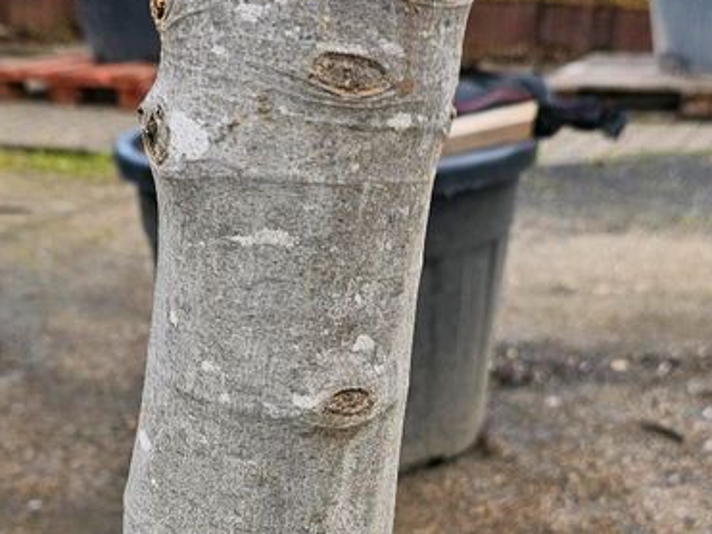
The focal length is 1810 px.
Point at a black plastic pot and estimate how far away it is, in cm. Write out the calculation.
Location: (440, 291)
Edge pixels: (133, 133), (490, 348)
Apparent size = √((490 − 133)² + (348 − 133)²) = 417 px
Actual size ≈ 65.3 cm
Distance from the camera = focal length × actual size ÷ apparent size = 1810 × 65.3 ÷ 417 = 283.4 cm
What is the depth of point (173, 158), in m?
1.362
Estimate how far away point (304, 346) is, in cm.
138.0
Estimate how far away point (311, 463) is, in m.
1.414
